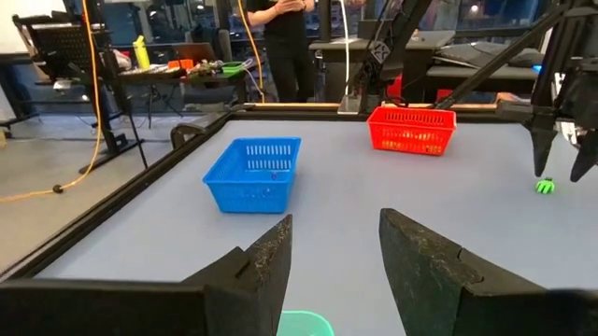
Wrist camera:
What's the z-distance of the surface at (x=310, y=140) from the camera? 63.4 cm
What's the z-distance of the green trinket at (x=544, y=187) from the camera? 41.7 cm
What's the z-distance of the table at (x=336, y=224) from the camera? 37.8 cm
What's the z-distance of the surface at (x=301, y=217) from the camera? 39.6 cm
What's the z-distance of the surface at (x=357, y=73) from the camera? 71.4 cm
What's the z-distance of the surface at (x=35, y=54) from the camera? 193.2 cm
